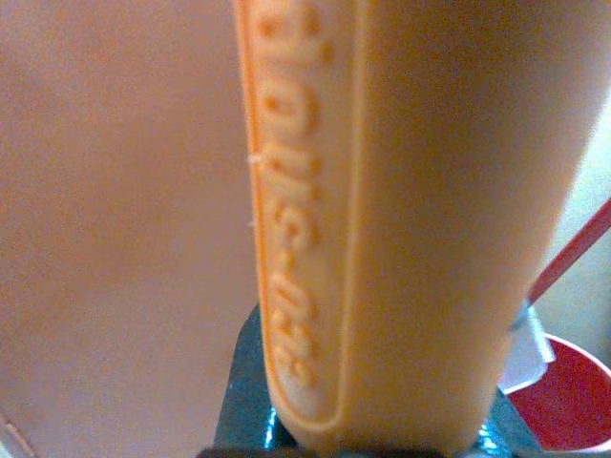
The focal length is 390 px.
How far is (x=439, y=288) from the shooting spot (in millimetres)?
53

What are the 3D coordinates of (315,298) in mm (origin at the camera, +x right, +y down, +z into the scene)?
(1, 11, 61)

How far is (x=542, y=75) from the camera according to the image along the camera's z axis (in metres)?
0.043

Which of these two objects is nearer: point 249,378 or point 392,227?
point 392,227

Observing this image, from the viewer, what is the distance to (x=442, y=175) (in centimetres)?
4.7

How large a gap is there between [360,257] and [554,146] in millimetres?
28

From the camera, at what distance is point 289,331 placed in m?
0.067

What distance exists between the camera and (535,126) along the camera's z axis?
0.046m

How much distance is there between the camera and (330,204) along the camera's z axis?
54 mm

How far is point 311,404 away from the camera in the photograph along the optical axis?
0.067m

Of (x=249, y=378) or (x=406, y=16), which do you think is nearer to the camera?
(x=406, y=16)

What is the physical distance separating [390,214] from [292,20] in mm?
27

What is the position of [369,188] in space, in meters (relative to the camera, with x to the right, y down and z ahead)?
(0.008, -0.005, 0.050)

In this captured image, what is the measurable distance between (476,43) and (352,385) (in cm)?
5.1

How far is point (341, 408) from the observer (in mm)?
64

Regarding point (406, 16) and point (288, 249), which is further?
point (288, 249)

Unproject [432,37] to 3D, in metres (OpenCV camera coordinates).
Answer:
(0.013, -0.020, 0.041)

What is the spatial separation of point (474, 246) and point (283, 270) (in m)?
0.029

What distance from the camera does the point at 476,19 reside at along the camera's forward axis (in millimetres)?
40
